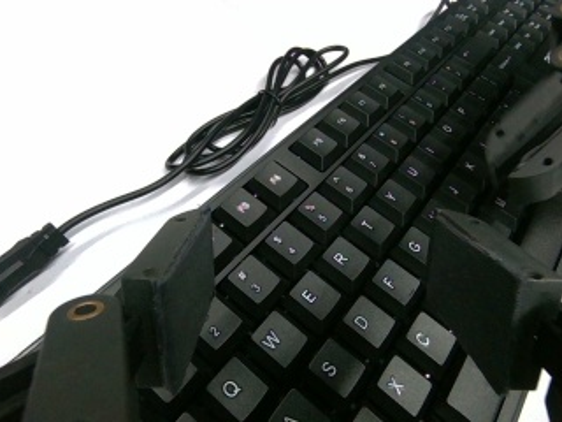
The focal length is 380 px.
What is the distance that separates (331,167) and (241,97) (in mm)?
79

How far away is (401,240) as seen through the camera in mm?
150

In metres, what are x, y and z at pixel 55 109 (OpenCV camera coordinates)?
(-0.114, -0.051, 0.193)

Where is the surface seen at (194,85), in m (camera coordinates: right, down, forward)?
(-0.049, -0.071, 0.216)

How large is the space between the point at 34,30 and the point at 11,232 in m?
0.145

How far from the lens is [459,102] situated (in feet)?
0.650

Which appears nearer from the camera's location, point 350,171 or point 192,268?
point 192,268

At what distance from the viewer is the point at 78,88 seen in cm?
20.4

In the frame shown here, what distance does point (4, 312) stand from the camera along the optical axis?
13.5 cm

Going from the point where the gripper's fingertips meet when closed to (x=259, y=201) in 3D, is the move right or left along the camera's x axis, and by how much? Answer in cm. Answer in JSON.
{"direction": "left", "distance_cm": 2.0}

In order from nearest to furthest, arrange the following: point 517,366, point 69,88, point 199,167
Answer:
point 517,366
point 199,167
point 69,88

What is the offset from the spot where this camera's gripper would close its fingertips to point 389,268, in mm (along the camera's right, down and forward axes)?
(28, 13, 25)

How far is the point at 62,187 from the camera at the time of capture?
0.168m

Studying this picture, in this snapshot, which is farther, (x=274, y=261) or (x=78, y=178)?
(x=78, y=178)

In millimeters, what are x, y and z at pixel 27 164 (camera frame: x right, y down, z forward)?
(-114, -21, 172)

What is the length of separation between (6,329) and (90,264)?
1.31 inches

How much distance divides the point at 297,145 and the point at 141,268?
11.1 centimetres

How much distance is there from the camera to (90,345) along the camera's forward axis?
56 millimetres

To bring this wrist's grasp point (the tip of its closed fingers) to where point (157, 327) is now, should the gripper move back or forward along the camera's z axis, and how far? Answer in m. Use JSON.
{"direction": "back", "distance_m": 0.046}

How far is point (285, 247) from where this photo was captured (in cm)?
13.7

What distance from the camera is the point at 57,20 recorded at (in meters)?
0.238

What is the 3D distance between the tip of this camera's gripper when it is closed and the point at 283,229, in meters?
0.030

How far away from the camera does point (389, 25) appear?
27.4 centimetres

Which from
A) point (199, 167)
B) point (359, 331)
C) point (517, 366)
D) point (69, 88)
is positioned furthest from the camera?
point (69, 88)

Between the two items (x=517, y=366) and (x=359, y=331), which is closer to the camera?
(x=517, y=366)

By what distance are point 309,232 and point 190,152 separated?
74 mm

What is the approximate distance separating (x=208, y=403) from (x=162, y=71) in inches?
7.14
